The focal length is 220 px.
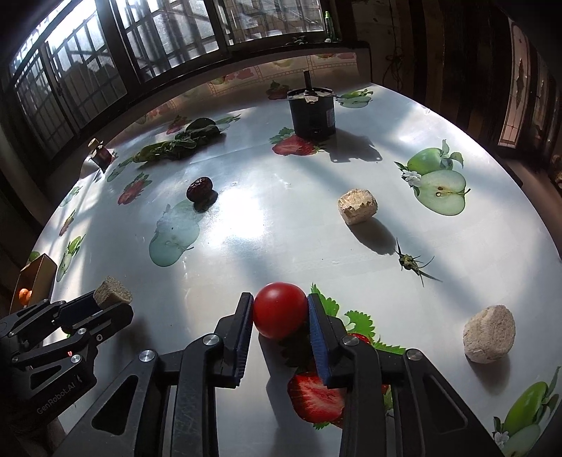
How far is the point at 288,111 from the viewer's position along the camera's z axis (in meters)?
0.332

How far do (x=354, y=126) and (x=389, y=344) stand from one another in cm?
27.6

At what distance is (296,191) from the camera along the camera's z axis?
196mm

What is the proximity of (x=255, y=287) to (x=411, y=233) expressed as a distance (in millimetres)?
124

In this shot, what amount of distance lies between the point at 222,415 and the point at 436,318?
14.6 cm

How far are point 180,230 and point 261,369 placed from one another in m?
0.151

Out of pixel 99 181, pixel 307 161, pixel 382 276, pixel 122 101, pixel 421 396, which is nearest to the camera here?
pixel 421 396

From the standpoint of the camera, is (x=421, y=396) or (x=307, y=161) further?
(x=307, y=161)

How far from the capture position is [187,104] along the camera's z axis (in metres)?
0.442

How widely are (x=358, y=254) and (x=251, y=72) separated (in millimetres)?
495

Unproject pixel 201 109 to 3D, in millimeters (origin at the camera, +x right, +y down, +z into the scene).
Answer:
(-192, -337, 444)

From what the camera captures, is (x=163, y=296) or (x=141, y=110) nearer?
(x=163, y=296)

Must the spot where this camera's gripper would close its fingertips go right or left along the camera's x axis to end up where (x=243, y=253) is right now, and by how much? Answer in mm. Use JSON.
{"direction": "left", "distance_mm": 27}

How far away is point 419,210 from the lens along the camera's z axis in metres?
0.154

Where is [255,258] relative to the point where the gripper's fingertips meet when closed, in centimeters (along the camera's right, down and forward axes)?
(-1.8, -2.5, 3.1)

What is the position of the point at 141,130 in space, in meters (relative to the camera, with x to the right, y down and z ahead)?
(-0.401, -0.328, 0.476)

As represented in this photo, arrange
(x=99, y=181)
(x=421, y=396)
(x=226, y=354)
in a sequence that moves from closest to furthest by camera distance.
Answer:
(x=421, y=396)
(x=226, y=354)
(x=99, y=181)

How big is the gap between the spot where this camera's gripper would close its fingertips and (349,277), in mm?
48

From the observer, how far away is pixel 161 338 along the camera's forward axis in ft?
0.439

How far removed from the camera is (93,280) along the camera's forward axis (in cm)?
18.5

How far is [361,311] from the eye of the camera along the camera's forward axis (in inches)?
4.73

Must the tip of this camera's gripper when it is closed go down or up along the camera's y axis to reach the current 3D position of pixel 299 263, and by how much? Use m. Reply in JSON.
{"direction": "up", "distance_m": 0.022}

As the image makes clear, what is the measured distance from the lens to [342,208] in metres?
0.149

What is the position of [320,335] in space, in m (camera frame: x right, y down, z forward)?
(0.018, 0.039, 0.084)

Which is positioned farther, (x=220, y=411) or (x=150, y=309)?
(x=150, y=309)

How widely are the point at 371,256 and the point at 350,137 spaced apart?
7.01 inches

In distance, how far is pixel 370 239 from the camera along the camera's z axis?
0.149 meters
